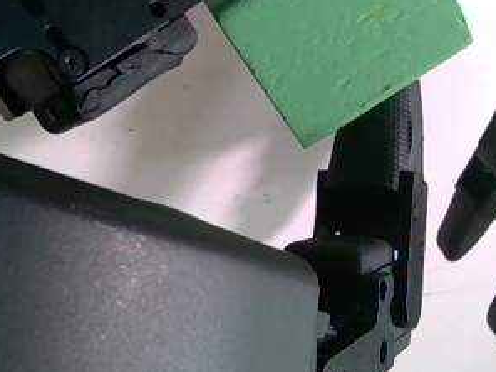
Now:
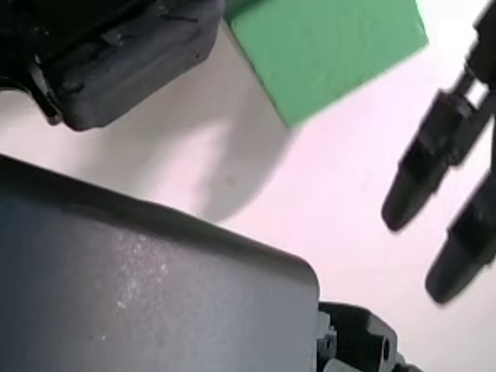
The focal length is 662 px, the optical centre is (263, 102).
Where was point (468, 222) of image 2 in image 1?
out of view
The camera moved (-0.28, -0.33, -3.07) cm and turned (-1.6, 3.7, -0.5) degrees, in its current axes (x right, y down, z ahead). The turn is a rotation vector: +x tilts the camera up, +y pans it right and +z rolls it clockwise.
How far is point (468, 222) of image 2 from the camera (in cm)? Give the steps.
Same point in image 1: out of view, so can't triangulate
Depth by eye: about 33.5 cm
